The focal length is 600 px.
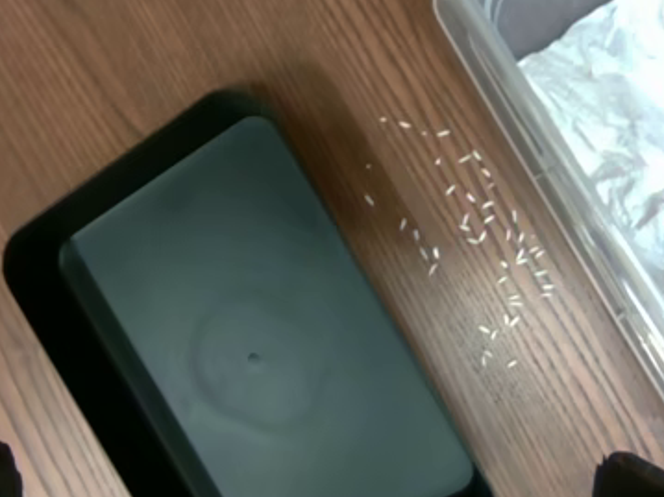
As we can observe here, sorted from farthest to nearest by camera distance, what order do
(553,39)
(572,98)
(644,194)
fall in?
(553,39)
(572,98)
(644,194)

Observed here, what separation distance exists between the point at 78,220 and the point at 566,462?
322mm

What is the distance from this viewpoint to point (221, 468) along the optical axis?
375mm

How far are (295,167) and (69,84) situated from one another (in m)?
0.156

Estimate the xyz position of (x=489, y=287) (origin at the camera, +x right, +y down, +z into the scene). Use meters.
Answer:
(0.087, 0.022, 0.336)

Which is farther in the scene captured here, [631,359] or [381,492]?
[381,492]

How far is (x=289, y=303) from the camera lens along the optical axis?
35.6 cm

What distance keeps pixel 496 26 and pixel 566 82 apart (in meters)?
0.059

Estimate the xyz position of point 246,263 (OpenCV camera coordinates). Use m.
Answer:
(-0.051, 0.009, 0.359)

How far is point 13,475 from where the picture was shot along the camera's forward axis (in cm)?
9.1

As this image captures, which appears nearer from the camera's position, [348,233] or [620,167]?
[620,167]

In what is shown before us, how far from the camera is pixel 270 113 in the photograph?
1.147ft

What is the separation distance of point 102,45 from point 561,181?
0.921 ft

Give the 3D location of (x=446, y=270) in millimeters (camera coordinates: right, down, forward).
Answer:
(64, 13, 339)

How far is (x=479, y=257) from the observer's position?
33.5 centimetres

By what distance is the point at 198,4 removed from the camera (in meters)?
0.353

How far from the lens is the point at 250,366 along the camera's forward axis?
364mm

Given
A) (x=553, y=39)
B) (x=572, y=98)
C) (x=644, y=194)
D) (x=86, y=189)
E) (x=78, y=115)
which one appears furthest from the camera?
(x=78, y=115)

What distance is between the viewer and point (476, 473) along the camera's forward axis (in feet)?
1.110

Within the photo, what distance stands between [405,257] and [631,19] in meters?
0.159

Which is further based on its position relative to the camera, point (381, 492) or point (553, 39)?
point (381, 492)

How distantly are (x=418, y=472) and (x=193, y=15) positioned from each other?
11.77 inches

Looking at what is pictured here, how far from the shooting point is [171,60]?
0.359m
